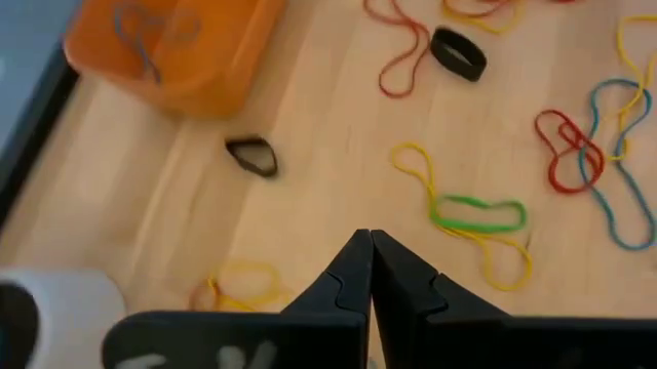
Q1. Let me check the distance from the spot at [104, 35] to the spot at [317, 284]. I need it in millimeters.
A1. I'd say 351 millimetres.

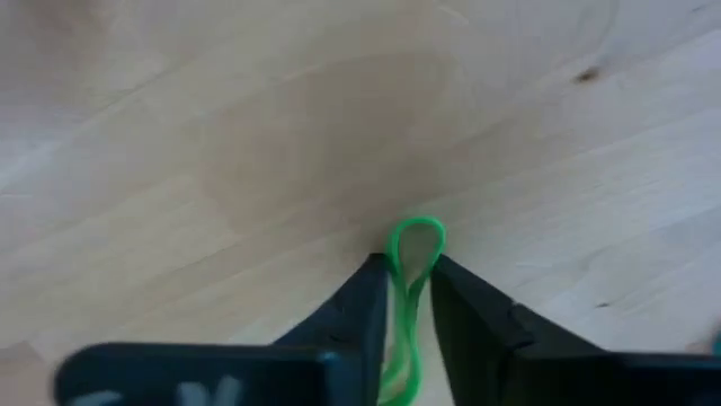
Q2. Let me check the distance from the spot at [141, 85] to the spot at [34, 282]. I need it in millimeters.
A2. I'd say 70 millimetres.

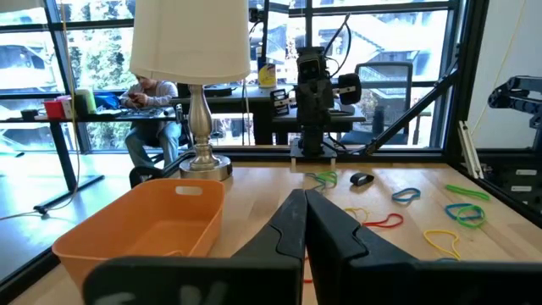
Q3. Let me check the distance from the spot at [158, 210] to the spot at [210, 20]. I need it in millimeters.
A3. I'd say 363 millimetres.

